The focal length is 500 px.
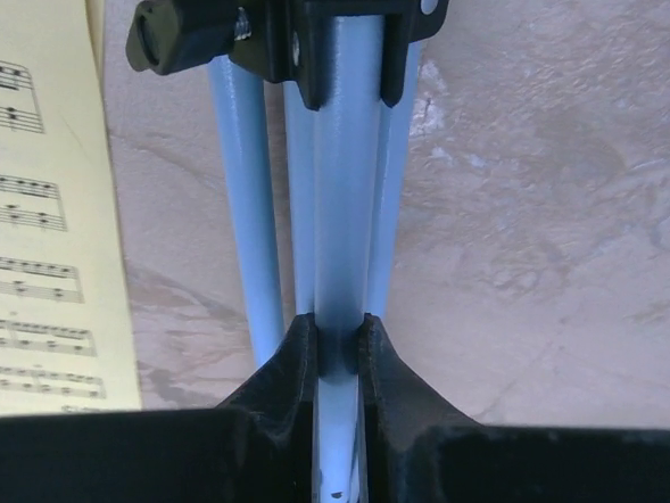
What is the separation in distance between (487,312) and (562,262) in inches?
1.56

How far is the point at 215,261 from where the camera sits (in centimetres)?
19.7

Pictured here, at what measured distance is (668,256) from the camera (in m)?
0.196

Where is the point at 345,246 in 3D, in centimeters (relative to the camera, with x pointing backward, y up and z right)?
(-10.6, 0.1, 0.2)

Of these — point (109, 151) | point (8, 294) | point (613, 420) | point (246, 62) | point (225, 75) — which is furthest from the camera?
point (613, 420)

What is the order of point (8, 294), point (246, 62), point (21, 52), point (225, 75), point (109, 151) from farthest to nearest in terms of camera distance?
1. point (8, 294)
2. point (109, 151)
3. point (21, 52)
4. point (225, 75)
5. point (246, 62)

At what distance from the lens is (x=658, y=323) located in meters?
0.227

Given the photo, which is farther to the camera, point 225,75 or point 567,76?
point 567,76

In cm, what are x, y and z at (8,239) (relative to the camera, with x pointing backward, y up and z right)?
(-18.8, 0.4, -12.3)

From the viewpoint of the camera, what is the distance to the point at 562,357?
24.6 cm

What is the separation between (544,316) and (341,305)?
14.3 centimetres

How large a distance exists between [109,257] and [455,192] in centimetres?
13.5

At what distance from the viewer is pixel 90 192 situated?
6.81 inches

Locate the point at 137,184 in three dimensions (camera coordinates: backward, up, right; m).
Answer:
(-0.171, 0.023, -0.068)

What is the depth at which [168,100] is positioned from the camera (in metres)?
0.150

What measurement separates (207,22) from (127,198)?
108 mm

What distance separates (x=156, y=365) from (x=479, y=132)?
18.9 centimetres

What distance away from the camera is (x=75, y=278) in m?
0.203

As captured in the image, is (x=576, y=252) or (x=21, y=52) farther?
(x=576, y=252)

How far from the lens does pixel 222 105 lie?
0.122 metres

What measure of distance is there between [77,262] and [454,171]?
0.487ft

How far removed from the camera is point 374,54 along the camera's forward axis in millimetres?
84

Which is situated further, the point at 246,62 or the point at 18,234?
the point at 18,234
